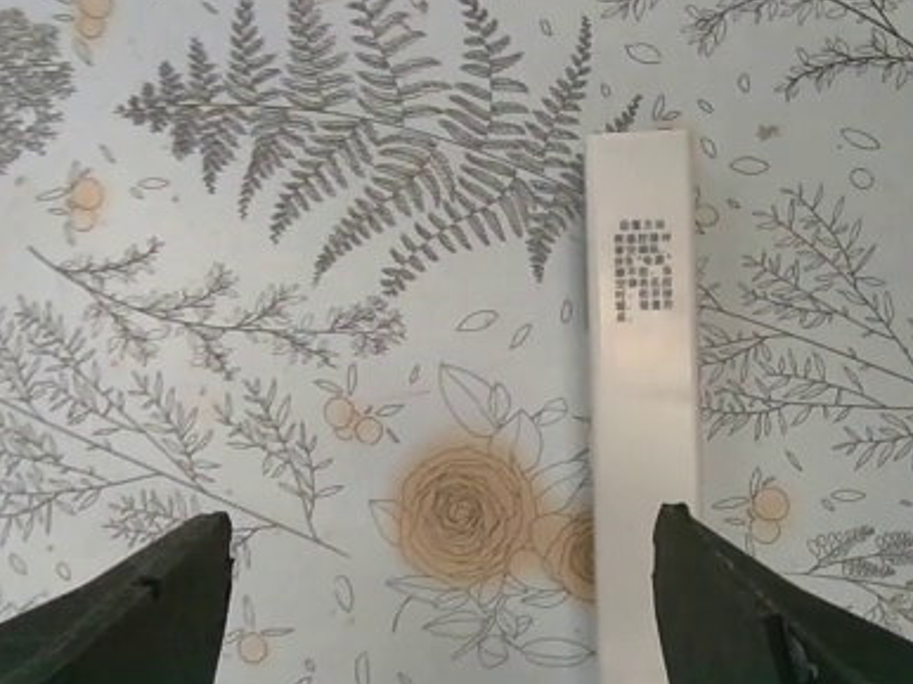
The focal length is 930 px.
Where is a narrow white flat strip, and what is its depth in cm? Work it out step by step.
Location: (644, 417)
Opposite edges: (591, 416), (698, 414)
Span in the image = √((698 - 591)² + (416 - 414)²) = 107 px
Real span ≈ 2.8 cm
Distance from the camera = focal length × real span / span in the image = 930 × 2.8 / 107 = 24.3 cm
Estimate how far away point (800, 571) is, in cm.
26.7
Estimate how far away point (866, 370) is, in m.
0.265
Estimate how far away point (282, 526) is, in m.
0.283
